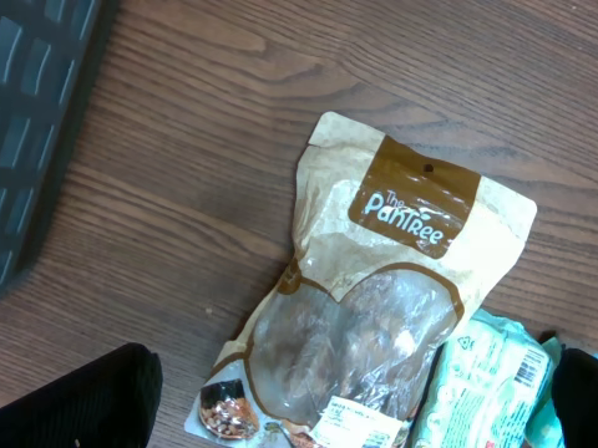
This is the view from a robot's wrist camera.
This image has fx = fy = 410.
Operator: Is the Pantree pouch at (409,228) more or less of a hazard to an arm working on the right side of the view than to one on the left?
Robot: more
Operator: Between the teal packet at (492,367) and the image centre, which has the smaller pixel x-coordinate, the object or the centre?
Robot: the centre
